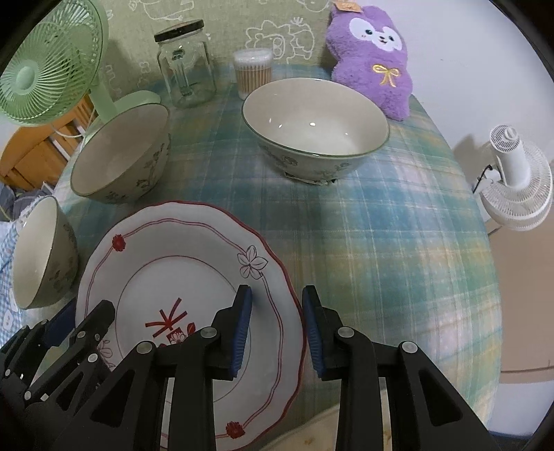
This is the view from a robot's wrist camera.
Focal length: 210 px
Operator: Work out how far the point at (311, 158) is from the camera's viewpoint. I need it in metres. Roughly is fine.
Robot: 0.13
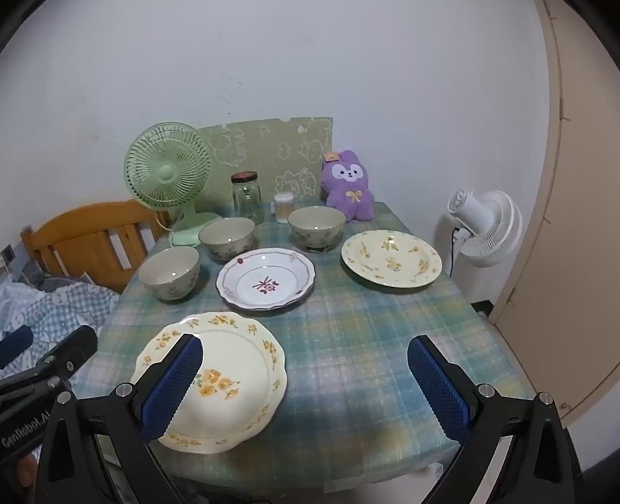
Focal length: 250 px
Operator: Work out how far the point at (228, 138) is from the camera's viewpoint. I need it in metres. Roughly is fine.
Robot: 0.65
